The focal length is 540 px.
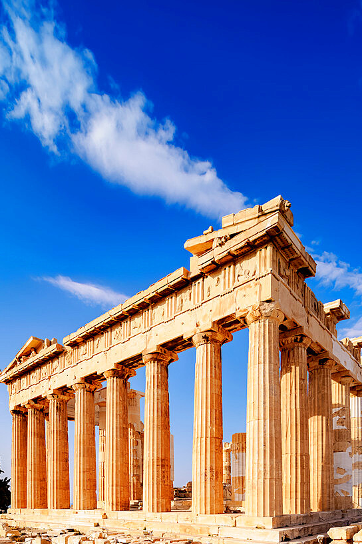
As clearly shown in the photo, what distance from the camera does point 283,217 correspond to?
63.0 ft

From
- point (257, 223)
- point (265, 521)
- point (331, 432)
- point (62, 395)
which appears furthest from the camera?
point (62, 395)

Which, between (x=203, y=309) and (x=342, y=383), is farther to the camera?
(x=342, y=383)

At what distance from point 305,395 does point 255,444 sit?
3.98 m

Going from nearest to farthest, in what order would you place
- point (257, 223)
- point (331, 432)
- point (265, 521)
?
point (265, 521) → point (257, 223) → point (331, 432)

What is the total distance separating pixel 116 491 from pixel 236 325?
36.8 feet

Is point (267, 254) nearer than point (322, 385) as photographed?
Yes

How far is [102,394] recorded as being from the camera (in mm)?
41394

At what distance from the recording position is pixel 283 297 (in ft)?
63.3

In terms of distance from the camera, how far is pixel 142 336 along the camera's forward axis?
26.0 m

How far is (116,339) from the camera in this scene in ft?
93.1

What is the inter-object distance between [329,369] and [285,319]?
6.63 meters

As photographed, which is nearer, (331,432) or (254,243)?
(254,243)

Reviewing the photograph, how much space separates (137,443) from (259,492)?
2769 centimetres

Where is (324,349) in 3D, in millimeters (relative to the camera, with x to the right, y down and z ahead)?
(6360, 3415, 23925)

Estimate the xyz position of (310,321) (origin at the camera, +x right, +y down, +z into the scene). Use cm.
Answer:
(535, 203, 2229)

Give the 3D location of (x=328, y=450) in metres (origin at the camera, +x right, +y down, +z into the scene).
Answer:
(6.57, 7.94, 24.07)

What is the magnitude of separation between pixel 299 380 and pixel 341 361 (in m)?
6.23

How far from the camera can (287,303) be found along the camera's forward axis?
1957 cm

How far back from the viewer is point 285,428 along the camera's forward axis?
20325 millimetres

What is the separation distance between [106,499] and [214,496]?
8.60 m

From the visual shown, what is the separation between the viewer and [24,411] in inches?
1600

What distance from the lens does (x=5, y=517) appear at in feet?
115
